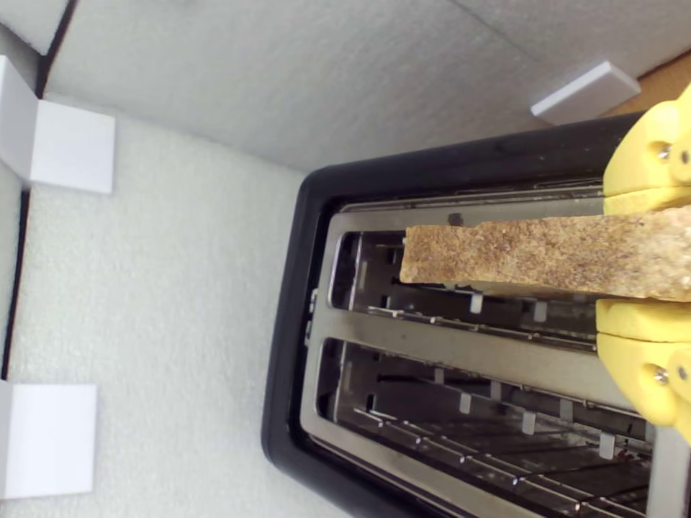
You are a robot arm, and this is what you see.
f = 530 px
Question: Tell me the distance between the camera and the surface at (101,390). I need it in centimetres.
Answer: 40.1

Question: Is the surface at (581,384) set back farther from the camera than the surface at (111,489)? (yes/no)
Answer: No

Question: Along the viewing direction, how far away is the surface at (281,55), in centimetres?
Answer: 44.7

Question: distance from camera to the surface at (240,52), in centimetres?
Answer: 44.2

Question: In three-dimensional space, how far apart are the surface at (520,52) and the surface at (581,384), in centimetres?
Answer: 31.9

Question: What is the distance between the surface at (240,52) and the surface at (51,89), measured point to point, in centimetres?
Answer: 17.5

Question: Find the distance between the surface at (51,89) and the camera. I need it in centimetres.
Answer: 46.5

